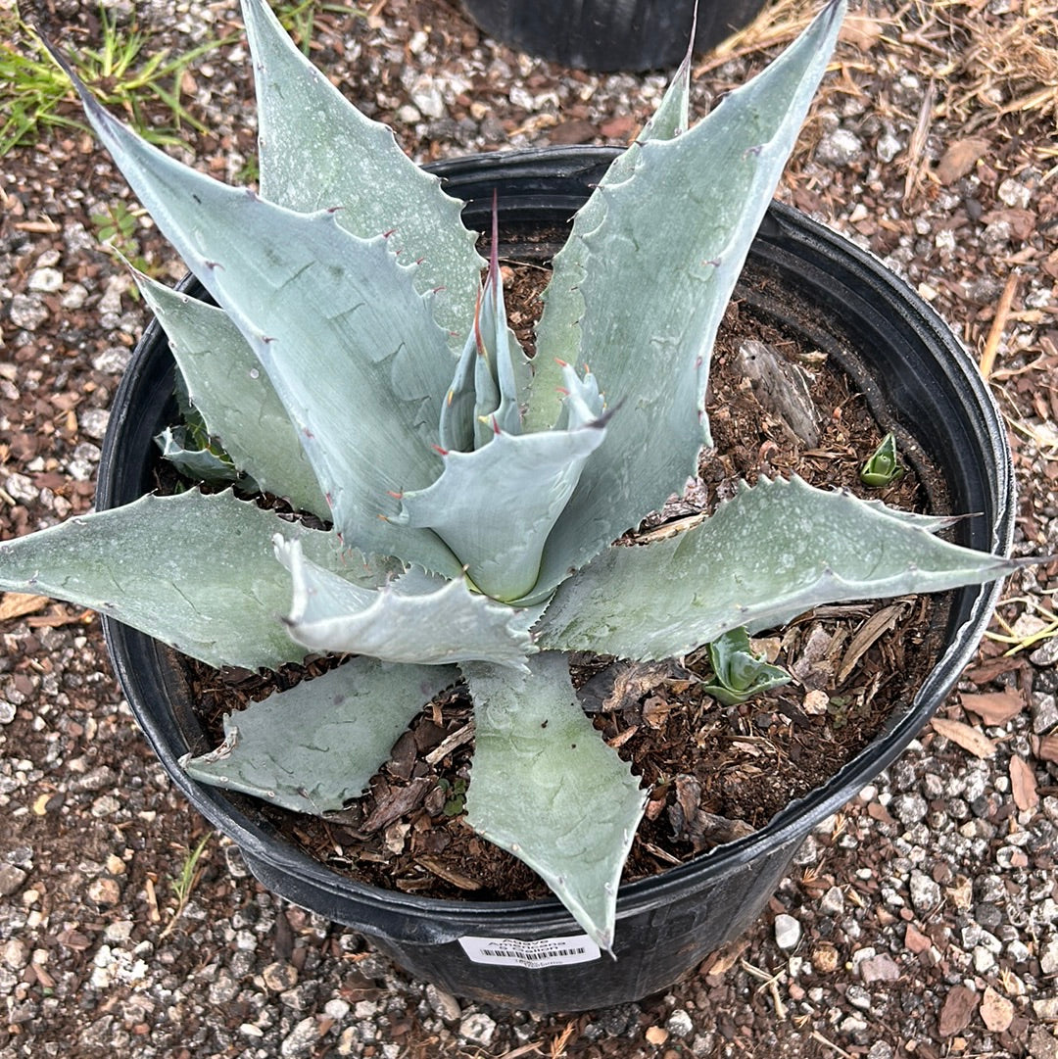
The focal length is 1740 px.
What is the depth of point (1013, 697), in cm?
71.6
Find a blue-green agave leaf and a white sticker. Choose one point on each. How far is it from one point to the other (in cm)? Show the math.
Blue-green agave leaf: pixel (312, 340), depth: about 48.2 cm
White sticker: pixel (531, 951), depth: about 53.0 cm
Offset in the image plane: about 19.1 cm
Depth offset = 53.0 - 48.2 = 4.8 cm
Straight-line distance = sqrt(offset in the image plane^2 + depth offset^2) = sqrt(19.1^2 + 4.8^2) = 19.7 cm
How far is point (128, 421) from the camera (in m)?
0.587
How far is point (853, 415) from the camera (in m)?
0.626
